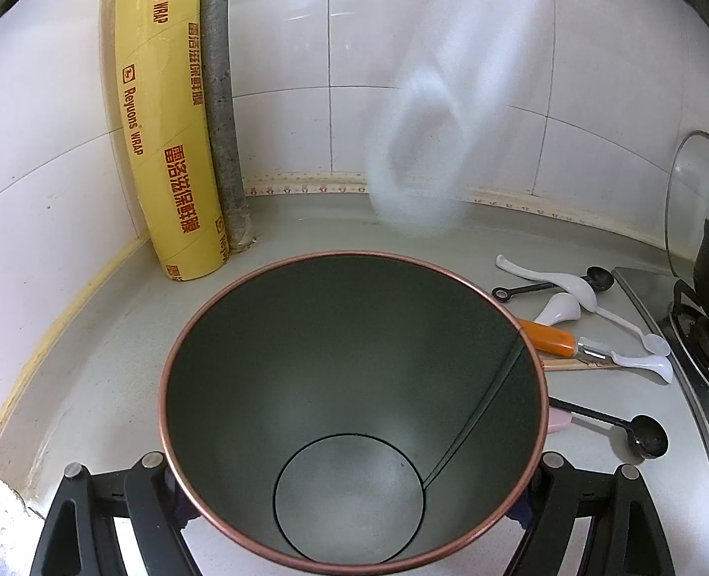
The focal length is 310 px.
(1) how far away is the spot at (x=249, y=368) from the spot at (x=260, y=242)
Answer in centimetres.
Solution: 29.6 cm
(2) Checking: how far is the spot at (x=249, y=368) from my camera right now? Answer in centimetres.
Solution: 11.1 cm
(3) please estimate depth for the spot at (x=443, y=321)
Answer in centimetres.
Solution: 11.2 cm
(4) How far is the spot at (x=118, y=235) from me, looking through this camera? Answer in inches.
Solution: 10.4 in
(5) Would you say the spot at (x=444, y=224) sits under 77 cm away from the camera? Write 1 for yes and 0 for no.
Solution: 1
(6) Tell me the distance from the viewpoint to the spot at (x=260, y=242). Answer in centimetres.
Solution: 38.1 cm
